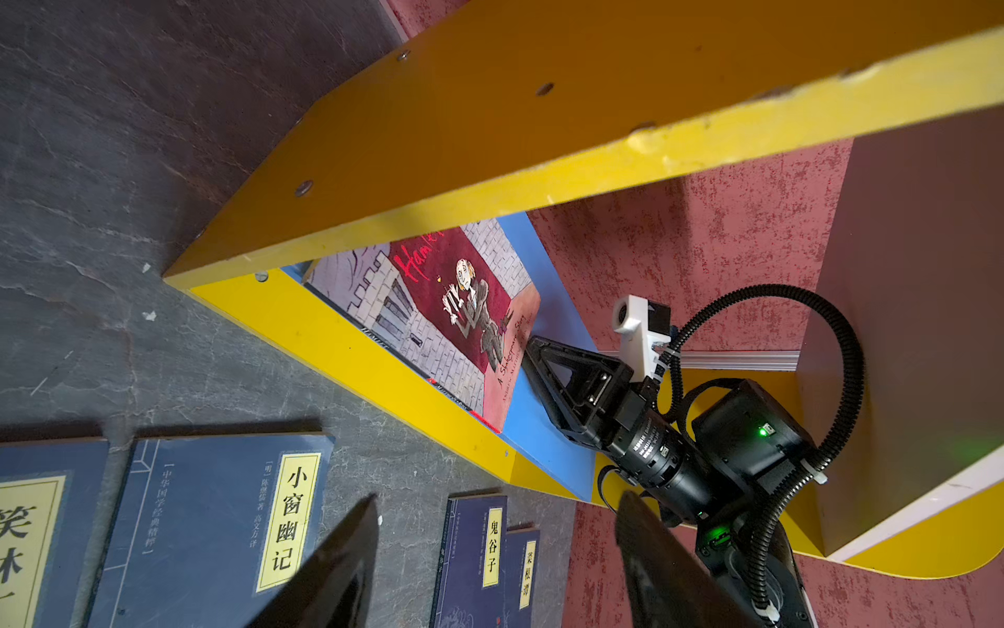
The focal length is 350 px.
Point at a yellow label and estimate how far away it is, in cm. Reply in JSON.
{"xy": [298, 467], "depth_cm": 29.1}
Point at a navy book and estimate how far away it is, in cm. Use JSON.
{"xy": [217, 517], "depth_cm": 24.7}
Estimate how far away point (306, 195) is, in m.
0.173
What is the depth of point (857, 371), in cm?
23.9
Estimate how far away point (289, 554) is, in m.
0.284
